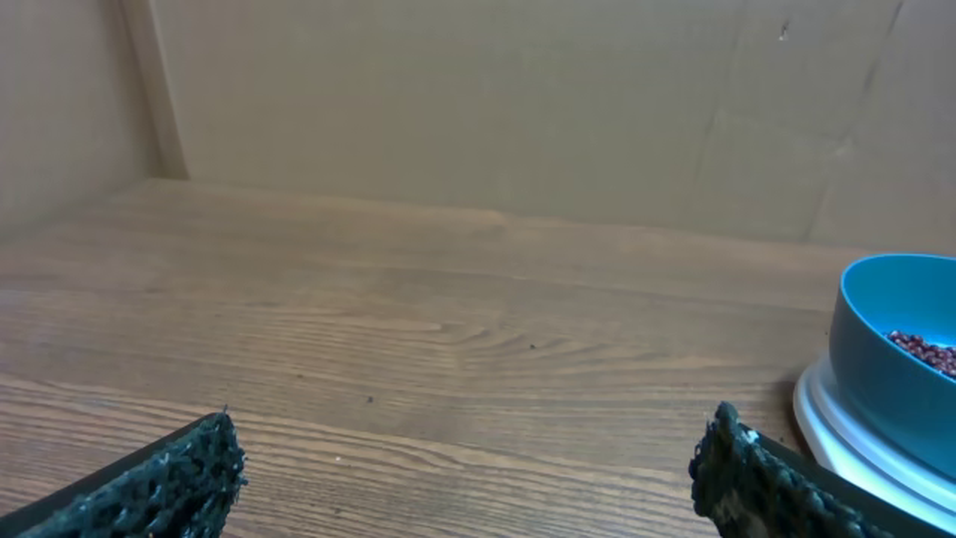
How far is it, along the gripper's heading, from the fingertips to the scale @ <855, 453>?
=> About 12.6 centimetres.
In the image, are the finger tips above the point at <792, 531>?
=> Yes.
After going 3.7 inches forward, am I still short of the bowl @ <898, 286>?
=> Yes.
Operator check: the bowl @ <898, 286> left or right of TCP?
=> Right.
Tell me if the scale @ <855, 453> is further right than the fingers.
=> Yes.
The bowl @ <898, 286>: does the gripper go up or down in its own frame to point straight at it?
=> Down.
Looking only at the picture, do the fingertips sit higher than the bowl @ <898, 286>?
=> No.
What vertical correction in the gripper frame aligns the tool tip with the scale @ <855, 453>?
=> Down: 13.9 centimetres.
